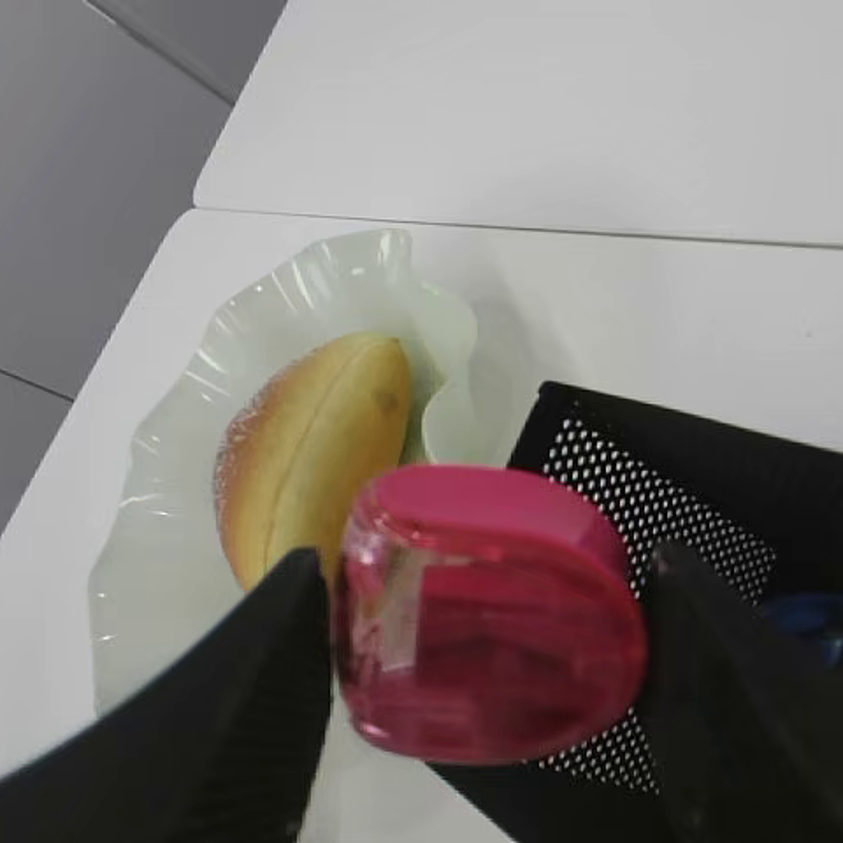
Q1. How much is the width of the pink pencil sharpener?
A1. Something like 39 millimetres.

Q2. Tell me the distance between the pink pencil sharpener at (494, 613) and the bread at (311, 446).
A2. Around 230 millimetres.

Q3. Can you tell me which is farther away, the pink pencil sharpener or the bread?
A3. The more distant is the bread.

